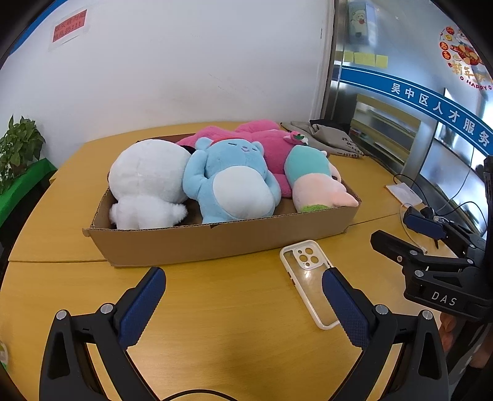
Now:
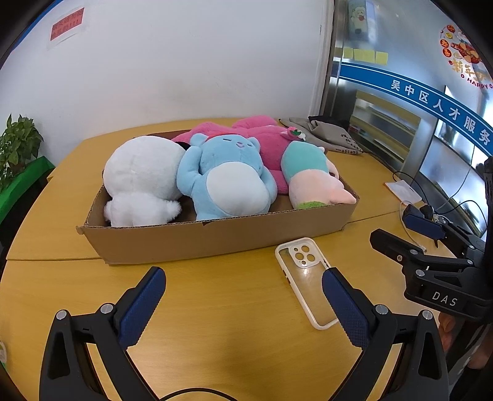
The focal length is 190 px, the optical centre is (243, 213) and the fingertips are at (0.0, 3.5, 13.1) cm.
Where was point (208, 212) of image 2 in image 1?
[214, 215]
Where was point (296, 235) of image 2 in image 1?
[300, 238]
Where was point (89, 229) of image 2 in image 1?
[95, 231]
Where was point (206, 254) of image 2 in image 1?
[212, 257]
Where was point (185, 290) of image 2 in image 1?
[190, 292]
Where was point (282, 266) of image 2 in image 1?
[286, 268]
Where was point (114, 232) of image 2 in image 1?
[120, 235]
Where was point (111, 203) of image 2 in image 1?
[117, 206]
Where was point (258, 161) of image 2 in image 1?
[263, 165]
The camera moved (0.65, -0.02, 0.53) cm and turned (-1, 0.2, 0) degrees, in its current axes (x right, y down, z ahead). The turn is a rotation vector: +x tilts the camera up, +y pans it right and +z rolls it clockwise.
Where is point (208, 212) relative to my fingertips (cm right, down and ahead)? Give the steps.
Same point in image 1: (214, 215)
Lens distortion: small
Without the rotation = (214, 215) rotated by (1, -0.2, 0) degrees = (213, 212)
Shift in x = 213 - 208 = 5 px, too small to triangulate
Depth ≈ 26.5 cm
Right of the camera ≈ -5.1 cm
Down from the camera ≈ -0.1 cm
From the fingertips = (right, down, depth) - fingertips = (-5.1, -0.1, 26.5) - (0.0, 3.5, 13.1) = (-5.1, -3.6, 13.4) cm
Would the fingertips close on that exact spot? no
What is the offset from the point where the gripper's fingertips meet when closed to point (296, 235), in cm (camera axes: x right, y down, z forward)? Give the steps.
Same point in image 1: (300, 238)
Lens distortion: small
Without the rotation = (300, 238) rotated by (1, -0.2, 0) degrees = (299, 235)
Shift in x = 299 - 296 = 3 px, too small to triangulate
Depth ≈ 30.5 cm
Right of the camera ≈ 8.7 cm
Down from the camera ≈ 3.7 cm
From the fingertips = (right, down, depth) - fingertips = (8.7, 3.7, 30.5) - (0.0, 3.5, 13.1) = (8.7, 0.2, 17.4) cm
Would the fingertips close on that exact spot? no
